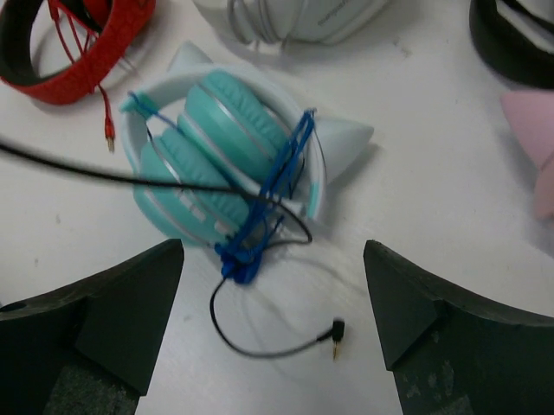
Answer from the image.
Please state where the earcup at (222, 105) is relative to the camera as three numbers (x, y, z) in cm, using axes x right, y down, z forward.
-3.8, -6.1, 20.8
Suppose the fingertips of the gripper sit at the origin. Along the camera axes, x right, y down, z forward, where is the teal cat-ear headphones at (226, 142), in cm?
-3.0, -5.8, 6.1
